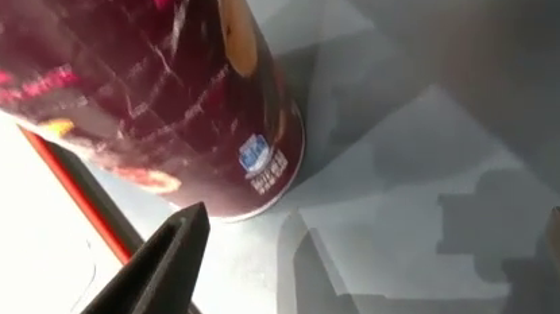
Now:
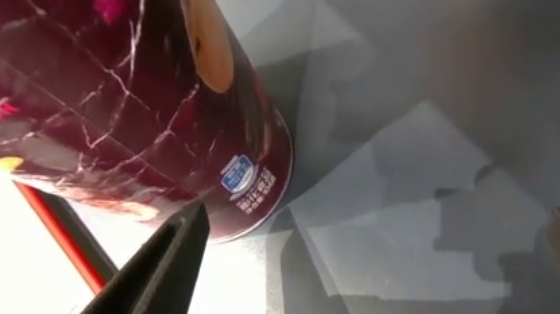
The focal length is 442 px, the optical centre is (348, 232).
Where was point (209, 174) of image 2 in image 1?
[229, 151]
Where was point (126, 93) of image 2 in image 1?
[166, 70]
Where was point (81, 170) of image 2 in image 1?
[120, 137]
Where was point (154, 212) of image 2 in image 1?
[177, 184]
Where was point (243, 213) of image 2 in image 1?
[257, 193]
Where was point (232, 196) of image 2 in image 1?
[248, 174]
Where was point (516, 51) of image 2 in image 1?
[513, 43]
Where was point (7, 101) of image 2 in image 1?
[70, 70]
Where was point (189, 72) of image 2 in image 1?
[220, 54]
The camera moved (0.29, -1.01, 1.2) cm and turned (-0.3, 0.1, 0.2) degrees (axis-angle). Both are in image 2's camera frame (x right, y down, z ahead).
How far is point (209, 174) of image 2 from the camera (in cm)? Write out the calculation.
In image 1: (229, 151)
Lens distortion: small
Corrected for the turn = (229, 151) rotated by (0.3, -0.1, -0.2) degrees = (228, 149)
Disparity in y = 149 - 174 = -25 px
Pixels from centre = 149 - 232 = -83 px
Depth = (focal length * move down - pixels from centre * move ahead) / disparity = (442 * (-1.01) - (-83) * 1.2) / (-25) = (-446.42 - (-99.6)) / (-25) = -346.82 / (-25) = 13.9 cm
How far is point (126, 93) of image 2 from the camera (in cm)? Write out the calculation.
In image 1: (166, 70)
Lens distortion: small
Corrected for the turn = (166, 70) rotated by (0.3, -0.1, -0.2) degrees = (164, 68)
Disparity in x = 164 - 126 = 38 px
Pixels from centre = 164 - 348 = -184 px
Depth = (focal length * move right - pixels from centre * move ahead) / disparity = (442 * 0.29 - (-184) * 1.2) / 38 = (128.18 - (-220.8)) / 38 = 348.98 / 38 = 9.2 cm
